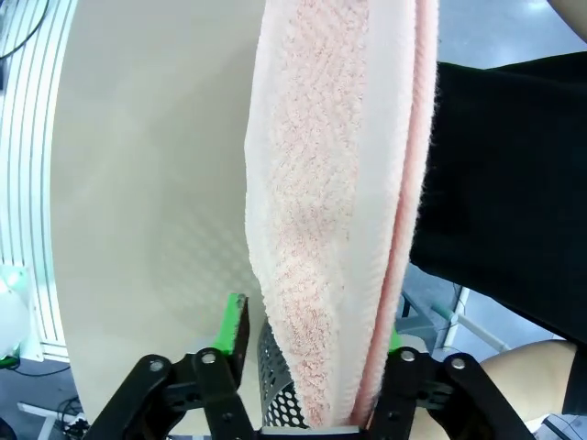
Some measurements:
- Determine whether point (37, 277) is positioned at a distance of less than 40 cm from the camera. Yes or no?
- No.
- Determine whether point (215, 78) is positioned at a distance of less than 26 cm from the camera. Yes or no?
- No.
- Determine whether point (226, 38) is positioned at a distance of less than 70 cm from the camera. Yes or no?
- Yes.
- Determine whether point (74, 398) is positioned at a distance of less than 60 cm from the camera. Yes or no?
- No.
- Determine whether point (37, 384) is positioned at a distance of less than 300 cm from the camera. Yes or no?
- Yes.
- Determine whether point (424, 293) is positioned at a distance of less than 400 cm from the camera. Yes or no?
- Yes.
